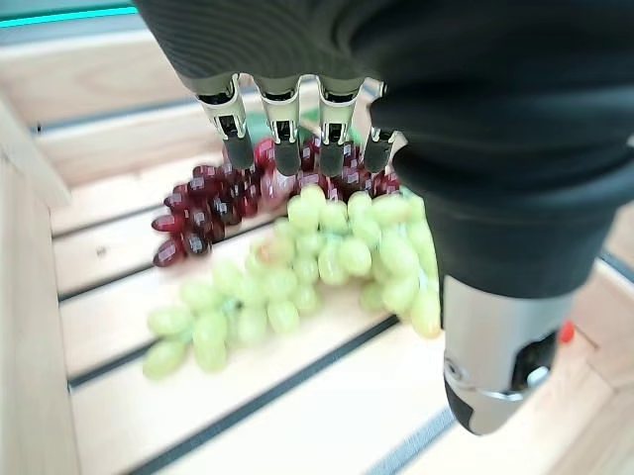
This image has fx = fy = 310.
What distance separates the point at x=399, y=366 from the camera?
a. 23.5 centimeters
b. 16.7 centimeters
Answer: a.
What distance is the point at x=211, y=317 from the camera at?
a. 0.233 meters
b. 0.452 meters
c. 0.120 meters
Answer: a.
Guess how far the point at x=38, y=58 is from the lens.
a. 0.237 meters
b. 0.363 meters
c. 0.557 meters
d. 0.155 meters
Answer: a.
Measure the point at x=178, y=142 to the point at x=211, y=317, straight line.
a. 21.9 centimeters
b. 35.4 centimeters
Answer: a.
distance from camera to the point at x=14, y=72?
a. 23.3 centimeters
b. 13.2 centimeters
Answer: a.
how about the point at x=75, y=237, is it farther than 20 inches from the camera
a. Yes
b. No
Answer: b.
